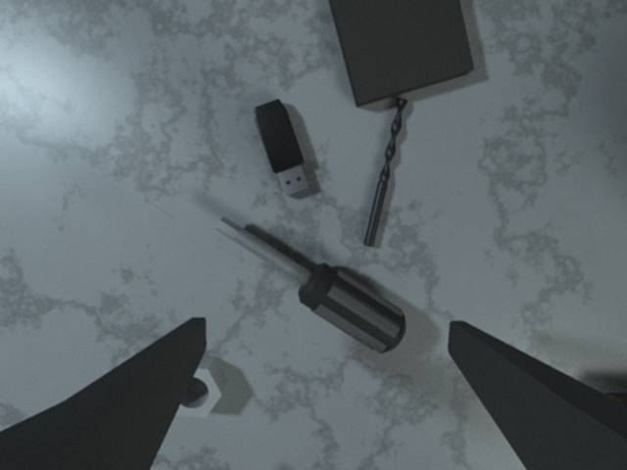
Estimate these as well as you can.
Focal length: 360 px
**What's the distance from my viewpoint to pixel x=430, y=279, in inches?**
about 7.2 inches

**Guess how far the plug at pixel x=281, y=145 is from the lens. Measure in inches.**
about 6.5 inches

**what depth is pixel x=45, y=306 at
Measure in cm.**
about 18.3 centimeters

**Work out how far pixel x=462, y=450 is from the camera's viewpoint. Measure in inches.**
about 7.7 inches

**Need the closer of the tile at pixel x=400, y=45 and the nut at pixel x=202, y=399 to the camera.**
the tile

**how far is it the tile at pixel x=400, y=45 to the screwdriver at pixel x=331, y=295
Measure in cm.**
about 11.5 centimeters

